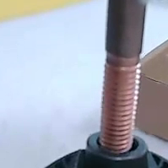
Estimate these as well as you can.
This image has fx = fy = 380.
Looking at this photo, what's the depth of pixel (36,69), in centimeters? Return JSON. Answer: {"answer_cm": 34}
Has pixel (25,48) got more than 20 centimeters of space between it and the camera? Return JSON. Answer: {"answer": true}
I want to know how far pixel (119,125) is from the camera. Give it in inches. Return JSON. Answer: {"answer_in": 5}
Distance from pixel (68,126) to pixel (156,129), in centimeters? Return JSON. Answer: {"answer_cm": 6}
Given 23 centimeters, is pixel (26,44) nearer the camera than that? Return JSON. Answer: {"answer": false}
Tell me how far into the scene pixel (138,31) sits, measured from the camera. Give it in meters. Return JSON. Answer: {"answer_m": 0.10}
